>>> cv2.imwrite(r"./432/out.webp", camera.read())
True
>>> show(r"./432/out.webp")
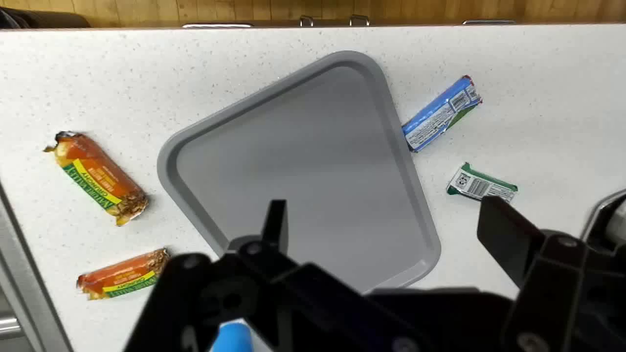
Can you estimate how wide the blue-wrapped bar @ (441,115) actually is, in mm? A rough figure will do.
It's about 45 mm across.
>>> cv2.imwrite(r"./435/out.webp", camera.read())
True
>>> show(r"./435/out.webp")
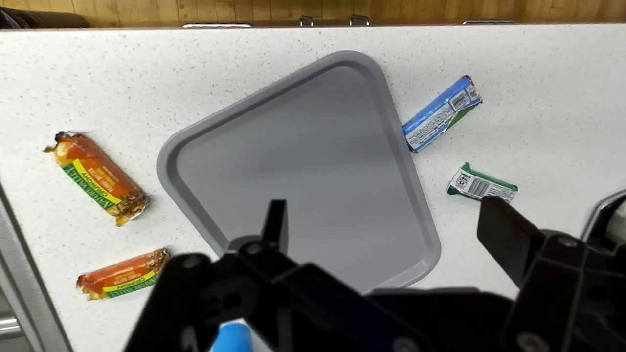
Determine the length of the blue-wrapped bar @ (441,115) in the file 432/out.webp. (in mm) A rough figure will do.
It's 116 mm long.
